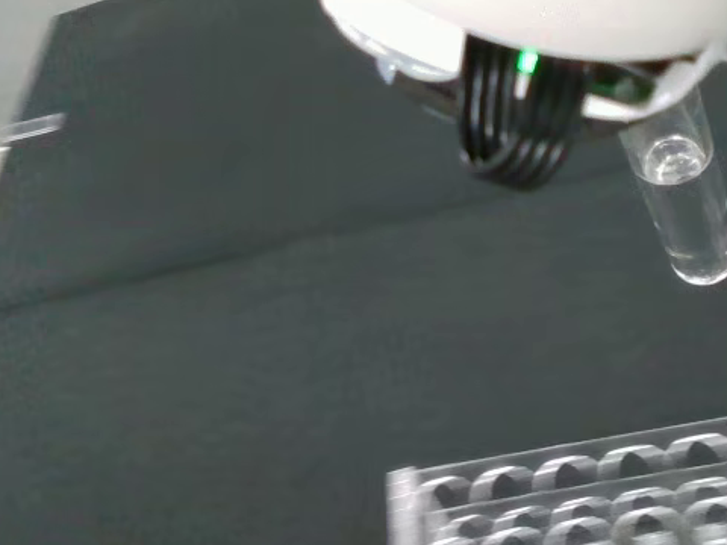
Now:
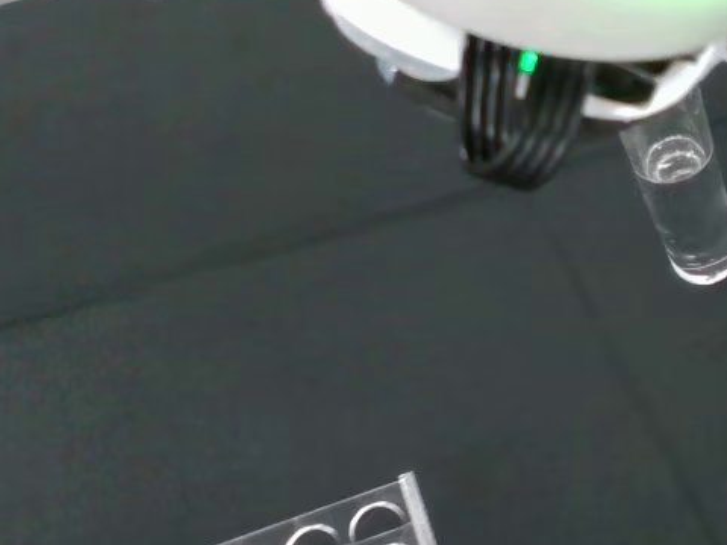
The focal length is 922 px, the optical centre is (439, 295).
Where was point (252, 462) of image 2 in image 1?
out of view
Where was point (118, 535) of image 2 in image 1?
[687, 384]
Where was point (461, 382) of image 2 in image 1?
out of view
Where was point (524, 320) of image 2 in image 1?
out of view
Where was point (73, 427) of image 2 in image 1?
[626, 281]
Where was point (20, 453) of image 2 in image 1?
[577, 299]
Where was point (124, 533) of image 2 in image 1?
[693, 384]
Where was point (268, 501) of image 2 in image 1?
out of view
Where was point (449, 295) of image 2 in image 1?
out of view
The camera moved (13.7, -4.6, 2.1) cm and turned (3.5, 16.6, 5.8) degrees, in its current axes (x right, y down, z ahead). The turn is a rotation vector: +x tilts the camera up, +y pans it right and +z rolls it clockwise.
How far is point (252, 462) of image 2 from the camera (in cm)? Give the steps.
In image 1: out of view, so can't triangulate
Depth ≈ 43.5 cm
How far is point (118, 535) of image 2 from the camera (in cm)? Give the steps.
In image 1: (687, 384)
Lens distortion: small
Without the rotation = (687, 384) rotated by (-3.5, -16.6, -5.8) degrees = (425, 426)
Shift in x = 425 − 118 = 307 px
Pixels from centre = 425 − 439 = -14 px
Depth = (focal length × move right − pixels from centre × move ahead) ÷ shift = (922 × 13.7 − (-14) × 2.1) ÷ 307 = (12631.4 − (-29.4)) ÷ 307 = 12660.8 ÷ 307 = 41.2 cm
